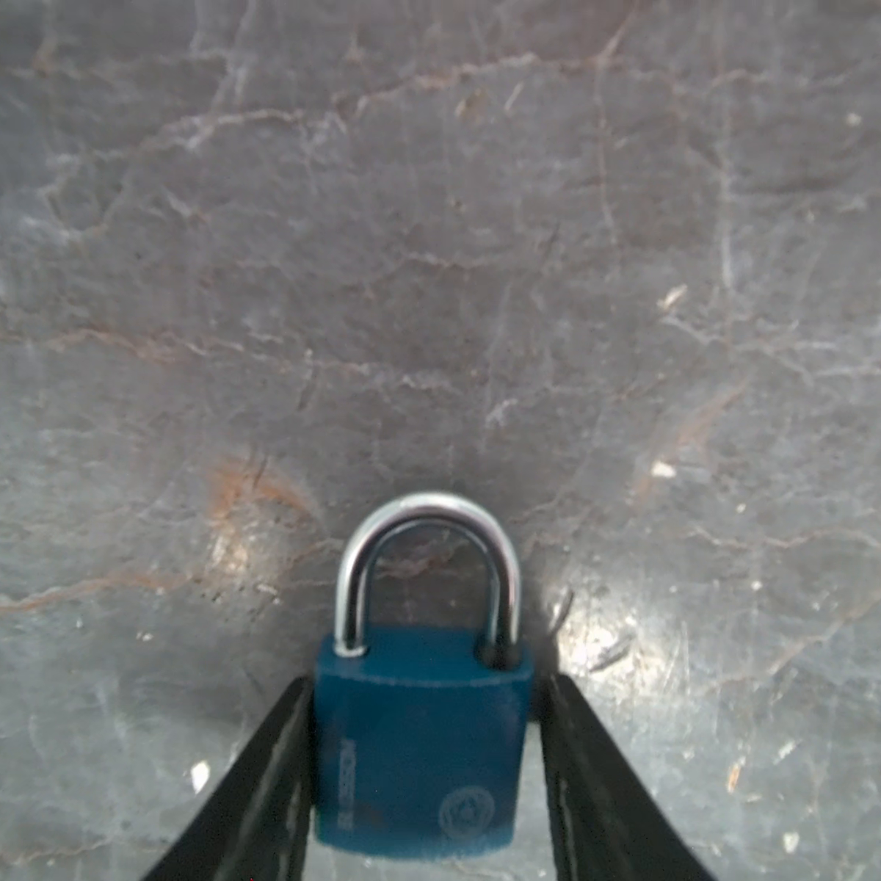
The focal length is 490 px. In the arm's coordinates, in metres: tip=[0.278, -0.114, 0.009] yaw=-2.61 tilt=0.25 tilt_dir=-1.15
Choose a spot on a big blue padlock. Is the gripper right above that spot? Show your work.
Big blue padlock: pixel (420, 692)
Where the gripper would land: (422, 709)
Gap right in the image: about 0.000 m
Gap up in the image: about 0.012 m
Image right, in the arm's axes = (cos(yaw), sin(yaw)) = (cos(-2.61), sin(-2.61)) = (-0.862, -0.507)
Image up, in the arm's axes = (-sin(yaw), cos(yaw)) = (0.507, -0.862)
Move = gap right * image right + gap up * image up = 0.000 * (-0.862, -0.507) + 0.012 * (0.507, -0.862) = (0.006, -0.010) m
Goal = tip + move = (0.278, -0.114) + (0.006, -0.010) = (0.284, -0.124) m
Distance to move = sqrt(0.006^2 + (-0.010)^2) = 0.012 m
Lined up (within 0.02 m)? 0.012 < 0.02, so yes
